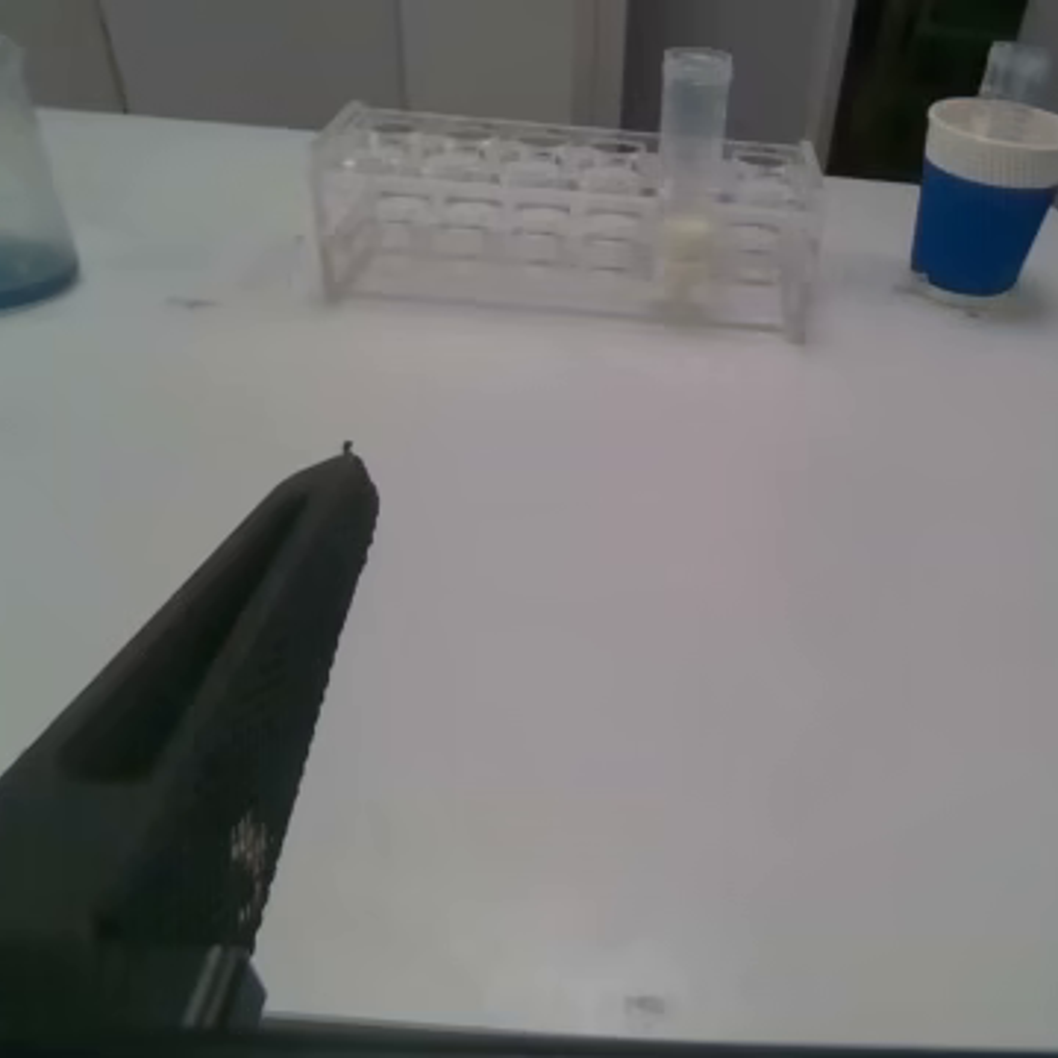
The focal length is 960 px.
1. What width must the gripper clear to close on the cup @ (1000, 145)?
Close to 6.3 cm.
